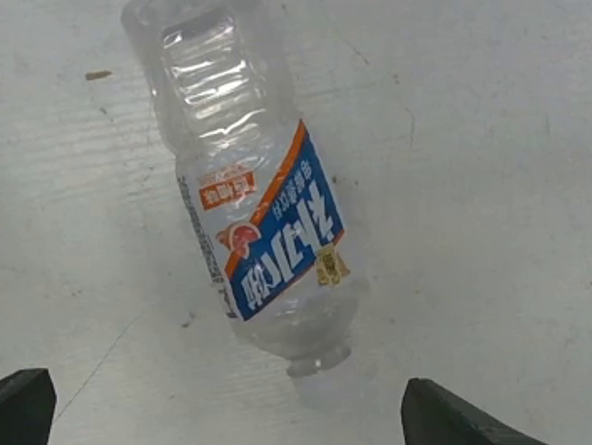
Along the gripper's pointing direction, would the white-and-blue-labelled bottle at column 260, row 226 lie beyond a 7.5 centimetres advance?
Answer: yes
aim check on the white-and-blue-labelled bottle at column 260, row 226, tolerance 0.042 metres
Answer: no
